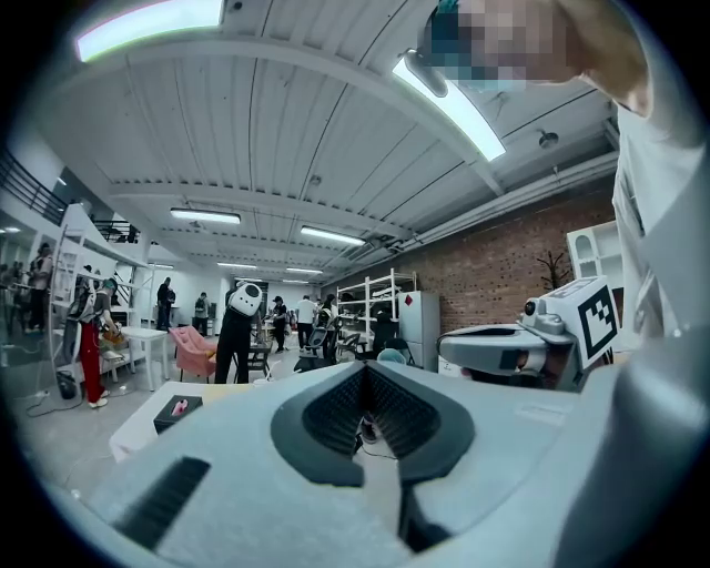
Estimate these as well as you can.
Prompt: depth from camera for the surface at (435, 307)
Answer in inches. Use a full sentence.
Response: The distance from the camera to the surface at (435, 307) is 115.3 in.

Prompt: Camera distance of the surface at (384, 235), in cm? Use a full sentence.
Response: The distance from the camera to the surface at (384, 235) is 396.4 cm.

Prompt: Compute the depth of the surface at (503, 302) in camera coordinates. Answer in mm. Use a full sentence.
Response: The z-distance from the camera to the surface at (503, 302) is 2067 mm.

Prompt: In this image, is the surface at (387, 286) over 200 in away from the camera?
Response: Nope

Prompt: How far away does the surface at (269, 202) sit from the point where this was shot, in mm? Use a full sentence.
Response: The estimated depth of the surface at (269, 202) from the camera is 2241 mm.

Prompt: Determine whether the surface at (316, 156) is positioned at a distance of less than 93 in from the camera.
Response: Yep

